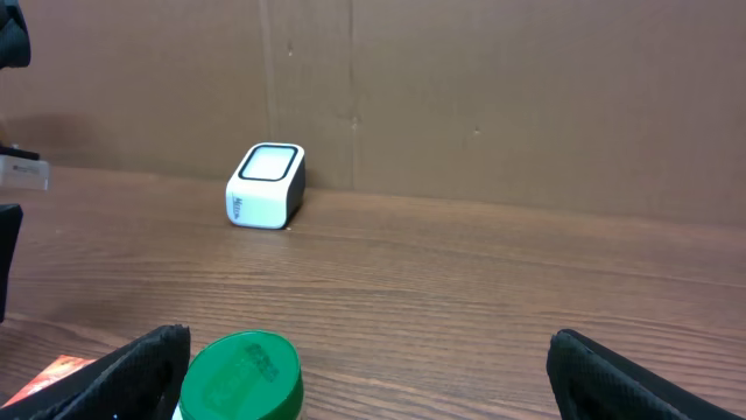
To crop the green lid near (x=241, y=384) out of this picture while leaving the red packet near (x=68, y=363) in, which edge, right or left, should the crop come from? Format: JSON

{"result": "right"}

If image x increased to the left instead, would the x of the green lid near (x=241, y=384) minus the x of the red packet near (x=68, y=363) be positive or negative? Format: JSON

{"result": "negative"}

